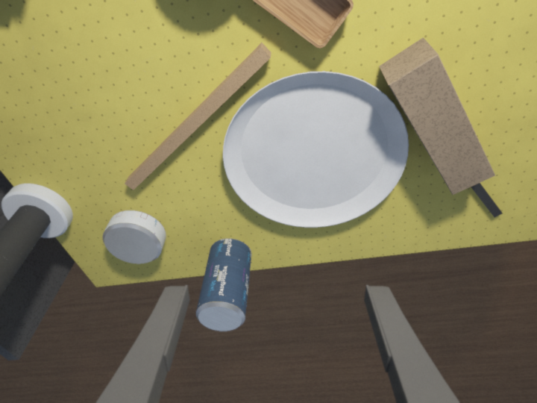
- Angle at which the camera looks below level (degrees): 50 degrees
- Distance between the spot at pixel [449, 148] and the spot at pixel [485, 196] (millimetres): 142 millimetres
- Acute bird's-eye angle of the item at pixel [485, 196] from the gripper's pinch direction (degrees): 47 degrees
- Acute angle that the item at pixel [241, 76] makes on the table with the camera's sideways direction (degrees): 44 degrees
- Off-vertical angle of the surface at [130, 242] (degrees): 90 degrees
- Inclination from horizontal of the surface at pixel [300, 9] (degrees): 0 degrees
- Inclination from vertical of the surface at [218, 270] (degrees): 0 degrees
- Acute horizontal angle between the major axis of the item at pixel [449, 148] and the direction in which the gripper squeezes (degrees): 53 degrees
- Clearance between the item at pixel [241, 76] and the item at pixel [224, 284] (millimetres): 145 millimetres
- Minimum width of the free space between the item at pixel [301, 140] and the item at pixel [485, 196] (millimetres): 93 millimetres
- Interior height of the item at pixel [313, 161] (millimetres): 16 millimetres
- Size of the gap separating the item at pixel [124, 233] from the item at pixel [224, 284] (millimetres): 69 millimetres
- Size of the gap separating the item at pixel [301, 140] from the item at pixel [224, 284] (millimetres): 77 millimetres
